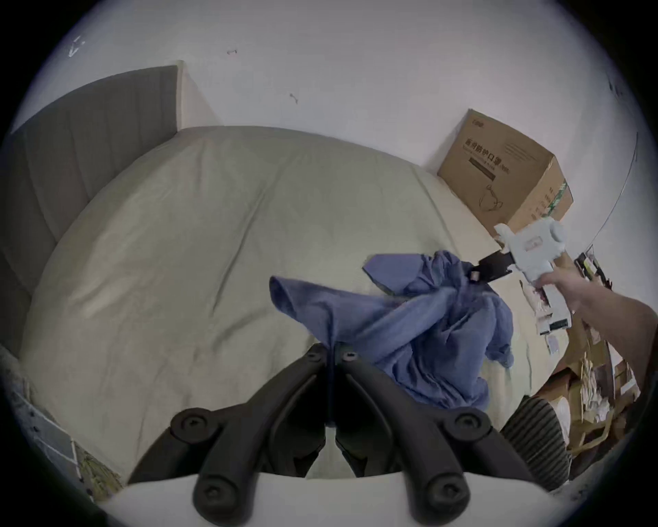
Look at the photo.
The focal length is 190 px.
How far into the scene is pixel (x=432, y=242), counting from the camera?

Roughly 441mm from the viewpoint.

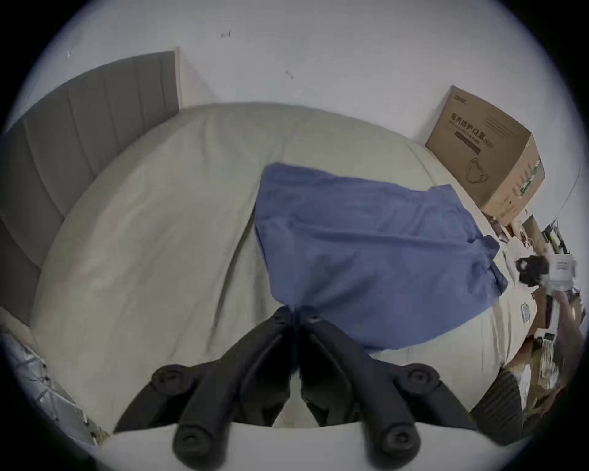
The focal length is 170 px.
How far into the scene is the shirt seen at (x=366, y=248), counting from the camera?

Roughly 237mm from the viewpoint.

